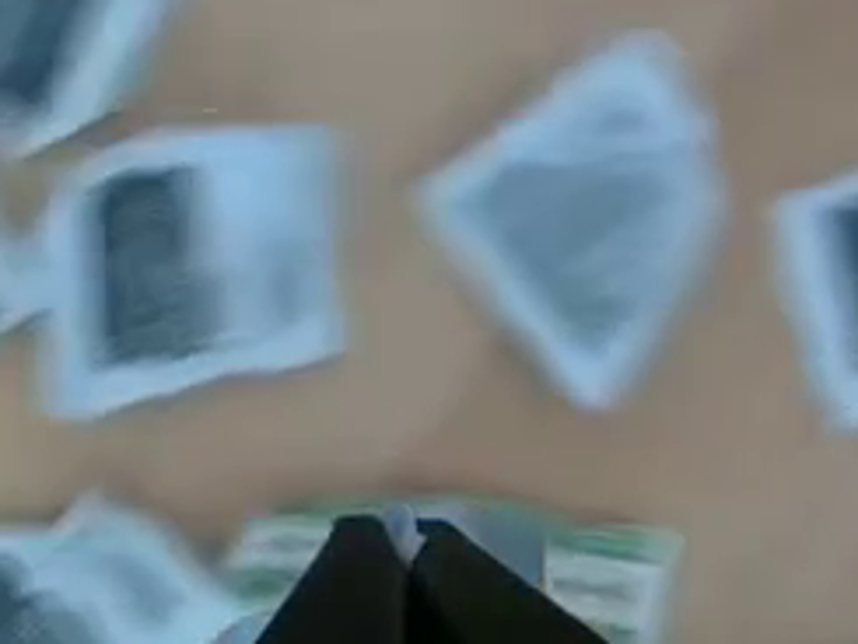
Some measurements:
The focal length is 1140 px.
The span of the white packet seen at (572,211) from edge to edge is 52 mm.
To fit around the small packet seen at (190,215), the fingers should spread 51 mm.
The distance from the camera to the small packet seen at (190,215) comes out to 198 mm.
